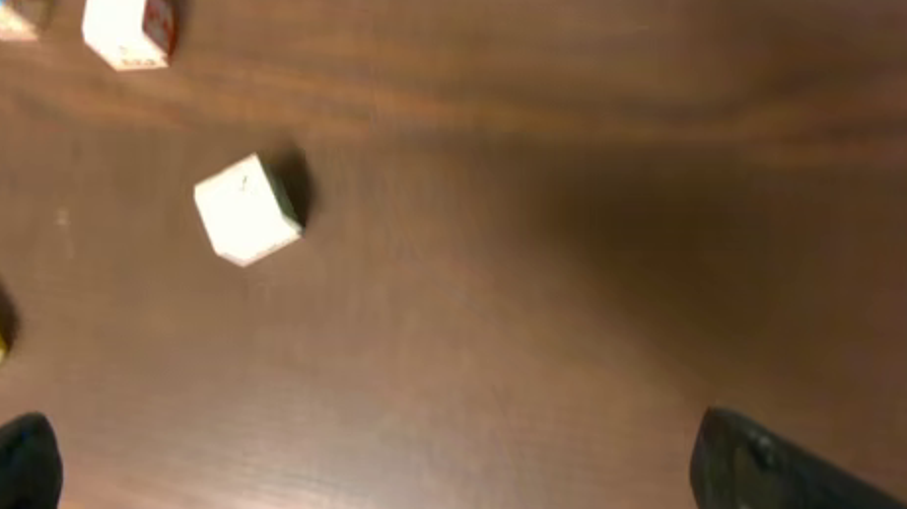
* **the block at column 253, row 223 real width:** 0.04 m
